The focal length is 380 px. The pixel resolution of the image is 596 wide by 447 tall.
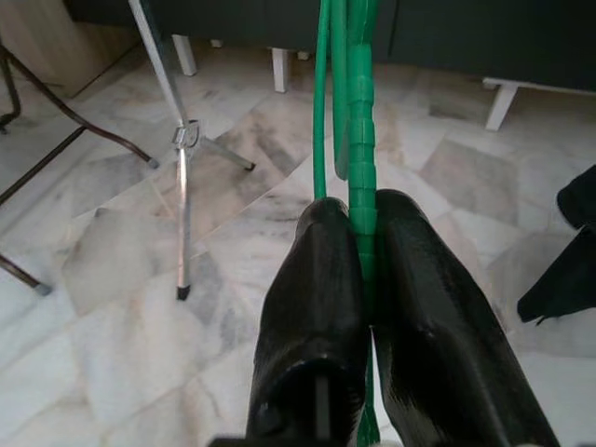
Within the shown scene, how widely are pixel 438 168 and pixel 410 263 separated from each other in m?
1.125

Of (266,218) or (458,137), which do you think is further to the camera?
(458,137)

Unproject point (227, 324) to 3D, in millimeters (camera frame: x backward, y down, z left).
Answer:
(-844, 233, 160)

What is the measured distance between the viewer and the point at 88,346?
826 mm

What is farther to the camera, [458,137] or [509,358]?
[458,137]

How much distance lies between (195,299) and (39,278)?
0.403 meters

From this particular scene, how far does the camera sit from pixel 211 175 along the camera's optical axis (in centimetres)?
112.4

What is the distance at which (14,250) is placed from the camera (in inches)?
38.72

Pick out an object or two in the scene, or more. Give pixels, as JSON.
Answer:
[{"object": "green hanger", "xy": [358, 140]}]

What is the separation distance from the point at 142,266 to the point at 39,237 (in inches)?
12.69

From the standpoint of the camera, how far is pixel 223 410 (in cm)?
74.1

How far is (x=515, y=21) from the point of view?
870 millimetres

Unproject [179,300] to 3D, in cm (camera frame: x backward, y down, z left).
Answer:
(-88.3, 18.7, 28.0)

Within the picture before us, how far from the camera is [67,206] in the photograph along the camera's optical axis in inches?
42.10

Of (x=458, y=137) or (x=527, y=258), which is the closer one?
(x=527, y=258)

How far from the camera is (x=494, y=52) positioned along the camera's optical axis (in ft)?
3.089

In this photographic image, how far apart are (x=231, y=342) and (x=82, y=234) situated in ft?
1.711

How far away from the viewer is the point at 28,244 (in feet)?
3.260
